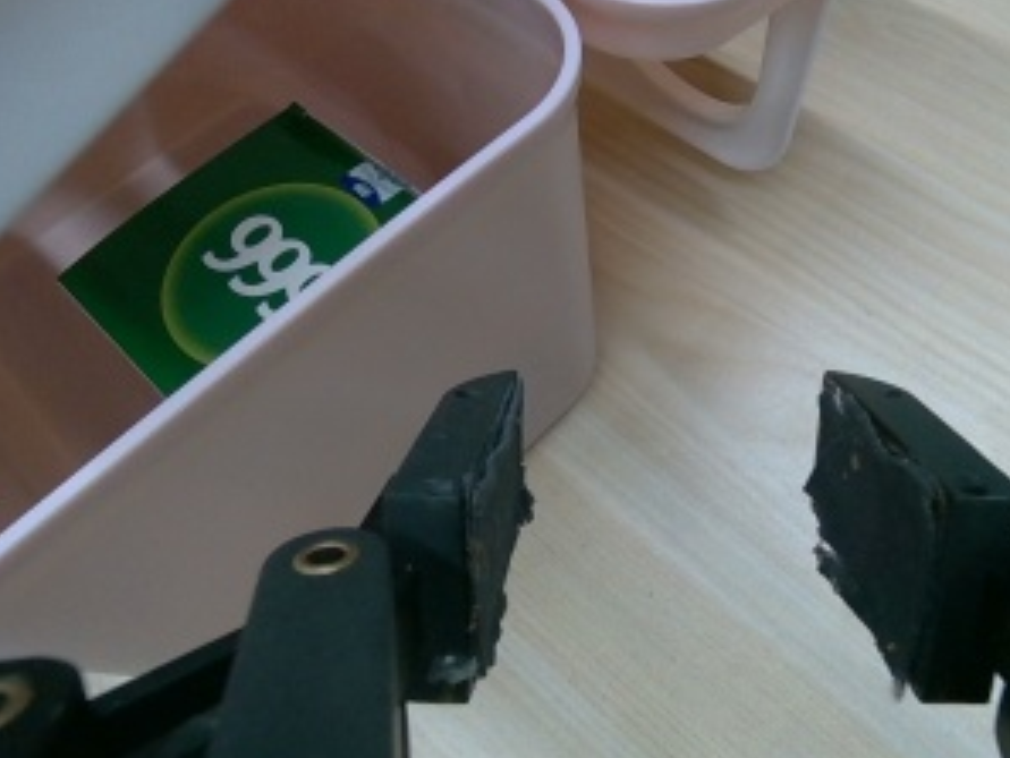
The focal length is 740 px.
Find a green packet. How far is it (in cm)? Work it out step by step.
Location: (246, 232)
Edge pixels: (112, 336), (356, 146)
Apparent size = sqrt((356 - 112)**2 + (336 - 146)**2) = 309 px
Actual size ~ 7.4 cm
Distance from the camera = focal length * actual size / apparent size = 740 * 7.4 / 309 = 17.7 cm
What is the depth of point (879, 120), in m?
0.289
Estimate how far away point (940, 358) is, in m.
0.243
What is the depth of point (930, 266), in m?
0.259
